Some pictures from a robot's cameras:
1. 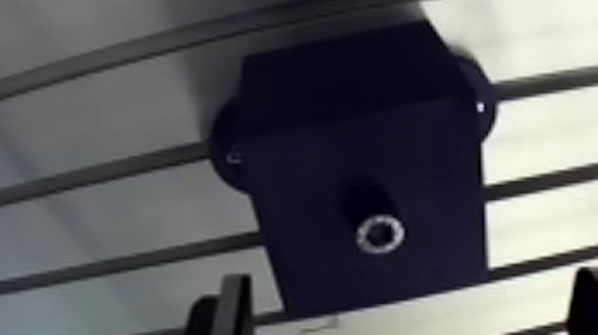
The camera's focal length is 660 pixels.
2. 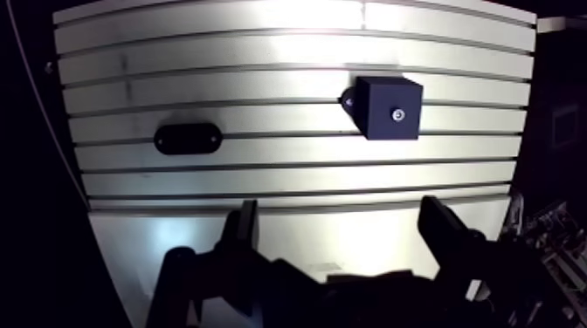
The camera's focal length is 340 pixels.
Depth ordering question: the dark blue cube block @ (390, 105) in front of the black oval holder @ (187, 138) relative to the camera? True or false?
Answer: True.
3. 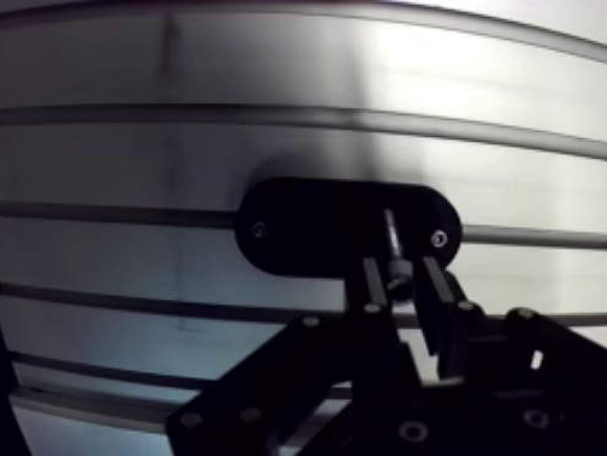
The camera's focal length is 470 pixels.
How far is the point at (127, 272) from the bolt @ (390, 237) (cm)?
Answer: 13.3cm.
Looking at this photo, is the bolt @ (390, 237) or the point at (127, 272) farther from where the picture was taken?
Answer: The point at (127, 272).
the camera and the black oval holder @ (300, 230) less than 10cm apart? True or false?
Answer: False.
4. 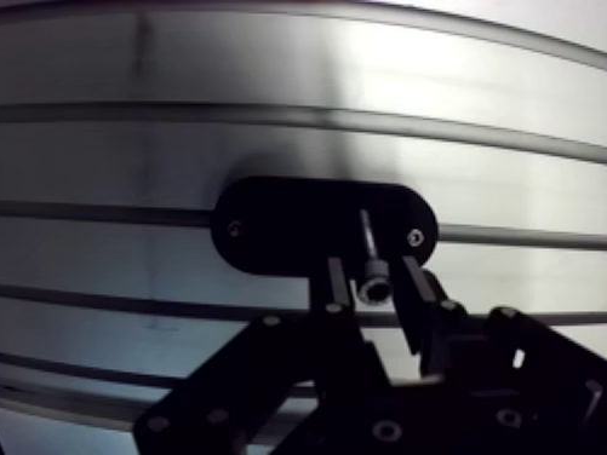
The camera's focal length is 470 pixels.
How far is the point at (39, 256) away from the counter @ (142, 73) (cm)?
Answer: 11.1cm.
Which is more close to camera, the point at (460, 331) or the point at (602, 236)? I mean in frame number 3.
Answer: The point at (460, 331).
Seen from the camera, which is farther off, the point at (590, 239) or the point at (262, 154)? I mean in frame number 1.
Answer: The point at (590, 239).
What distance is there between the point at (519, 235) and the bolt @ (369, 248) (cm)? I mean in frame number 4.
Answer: 10.0cm.
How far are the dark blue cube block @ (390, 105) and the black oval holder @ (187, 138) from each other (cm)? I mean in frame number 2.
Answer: 28.4cm.
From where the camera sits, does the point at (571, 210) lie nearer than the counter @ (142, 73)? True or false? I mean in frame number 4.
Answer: False.
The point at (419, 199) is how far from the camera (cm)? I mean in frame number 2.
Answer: 54.8cm.
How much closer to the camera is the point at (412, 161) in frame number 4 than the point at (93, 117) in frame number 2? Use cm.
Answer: 25.9cm.
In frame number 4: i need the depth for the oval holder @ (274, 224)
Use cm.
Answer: 20.4cm.
